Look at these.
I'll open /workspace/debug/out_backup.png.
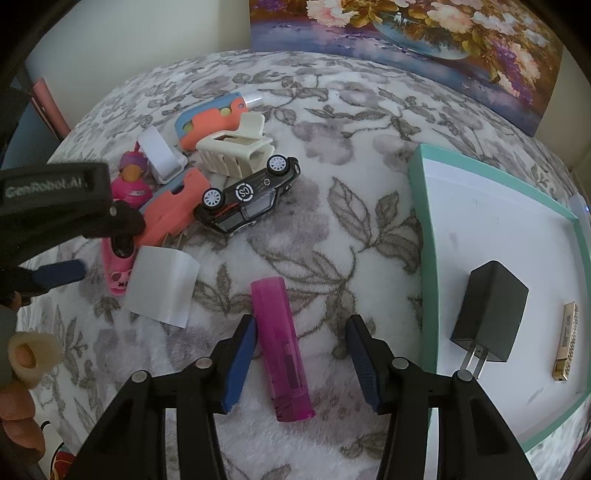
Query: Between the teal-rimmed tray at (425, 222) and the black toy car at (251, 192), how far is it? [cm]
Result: Around 10.3 cm.
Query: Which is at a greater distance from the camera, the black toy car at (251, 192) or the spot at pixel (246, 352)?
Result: That's the black toy car at (251, 192).
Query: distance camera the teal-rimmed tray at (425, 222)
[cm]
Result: That's 11.9 cm.
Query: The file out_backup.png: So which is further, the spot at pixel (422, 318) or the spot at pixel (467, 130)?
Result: the spot at pixel (467, 130)
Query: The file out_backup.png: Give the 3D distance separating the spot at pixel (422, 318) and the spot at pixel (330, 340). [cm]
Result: About 5.7 cm apart.
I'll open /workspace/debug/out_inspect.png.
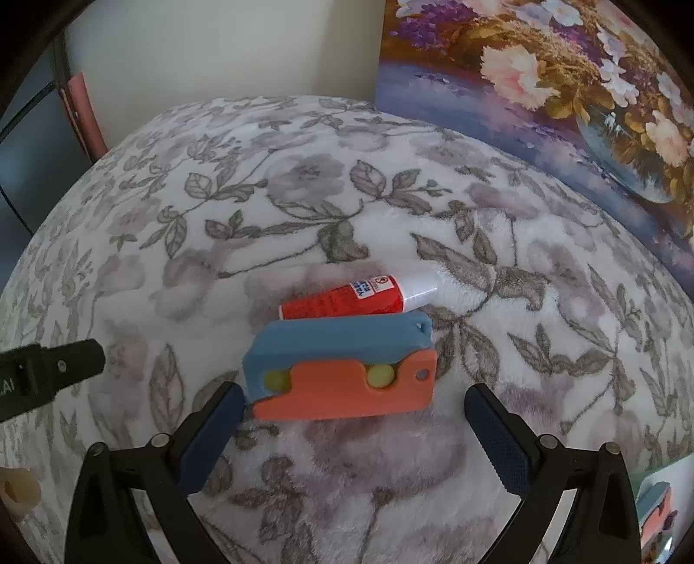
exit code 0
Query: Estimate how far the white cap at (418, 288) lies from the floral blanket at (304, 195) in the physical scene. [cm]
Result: Best guess: 10.5 cm.
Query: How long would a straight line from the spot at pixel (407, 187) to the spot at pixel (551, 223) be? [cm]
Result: Just about 12.5 cm.
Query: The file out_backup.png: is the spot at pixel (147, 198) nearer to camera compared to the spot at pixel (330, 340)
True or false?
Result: false
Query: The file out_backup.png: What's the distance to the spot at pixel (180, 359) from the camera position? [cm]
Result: It's 11.5 cm away.
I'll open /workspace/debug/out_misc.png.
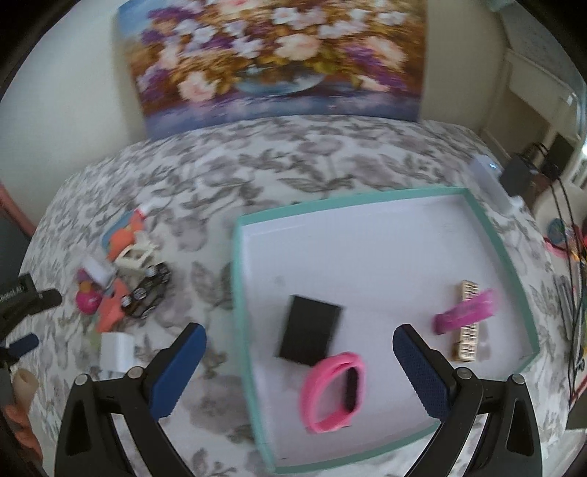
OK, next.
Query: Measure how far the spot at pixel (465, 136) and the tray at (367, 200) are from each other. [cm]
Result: That's roughly 38.6 cm.
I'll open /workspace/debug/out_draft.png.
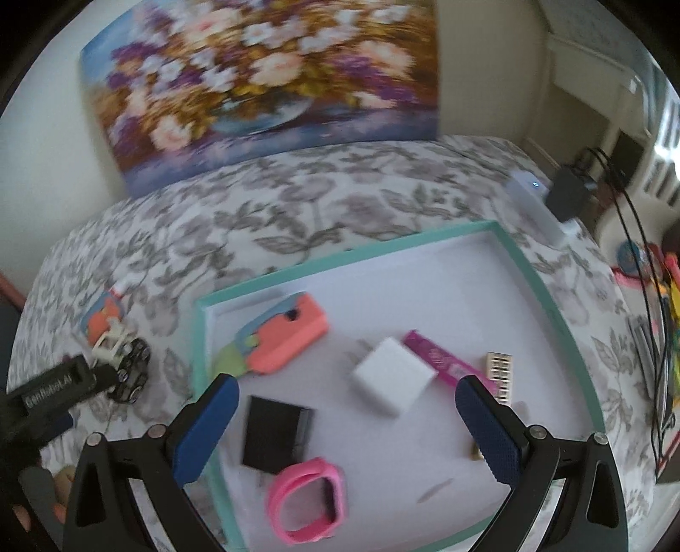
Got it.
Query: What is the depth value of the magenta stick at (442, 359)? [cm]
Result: Estimated at 16.9 cm.
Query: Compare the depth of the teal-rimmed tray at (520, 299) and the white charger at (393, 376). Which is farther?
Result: The teal-rimmed tray is farther.
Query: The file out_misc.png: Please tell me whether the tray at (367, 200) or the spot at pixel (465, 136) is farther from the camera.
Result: The spot at pixel (465, 136).
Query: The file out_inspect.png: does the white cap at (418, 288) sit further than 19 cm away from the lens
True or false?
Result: false
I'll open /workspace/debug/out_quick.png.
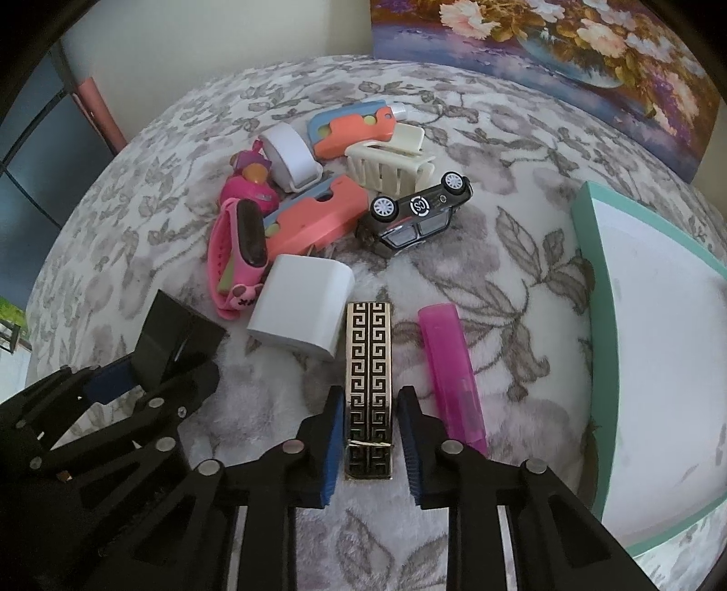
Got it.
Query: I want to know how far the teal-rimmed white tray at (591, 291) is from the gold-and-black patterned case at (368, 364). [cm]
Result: The distance is about 13.6 cm.
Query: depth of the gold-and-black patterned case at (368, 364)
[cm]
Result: 11.9 cm, roughly.
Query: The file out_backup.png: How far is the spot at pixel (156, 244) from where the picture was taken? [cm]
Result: About 13.1 cm from the camera.
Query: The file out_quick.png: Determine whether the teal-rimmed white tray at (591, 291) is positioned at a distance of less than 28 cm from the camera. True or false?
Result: true
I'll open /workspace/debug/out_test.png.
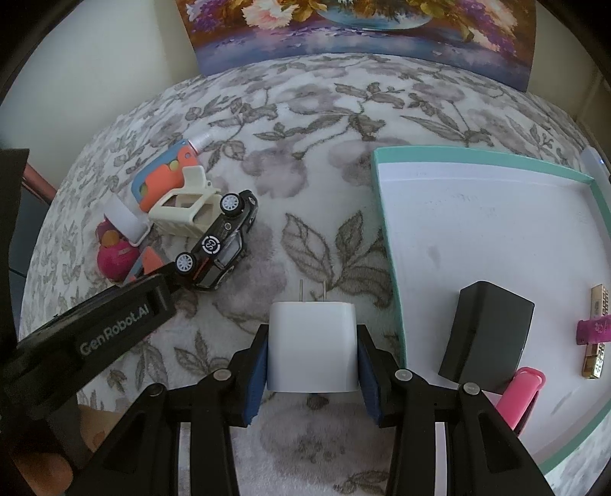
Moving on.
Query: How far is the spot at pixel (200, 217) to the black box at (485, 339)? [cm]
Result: I get 17.7 cm.
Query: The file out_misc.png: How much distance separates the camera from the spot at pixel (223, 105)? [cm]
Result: Close to 35.0 cm.
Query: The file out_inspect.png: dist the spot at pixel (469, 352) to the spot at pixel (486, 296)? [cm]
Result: Roughly 3.5 cm.
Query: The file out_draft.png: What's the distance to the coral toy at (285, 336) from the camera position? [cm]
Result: That's 18.4 cm.
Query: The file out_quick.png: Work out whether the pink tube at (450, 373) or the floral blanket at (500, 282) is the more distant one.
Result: Probably the floral blanket.
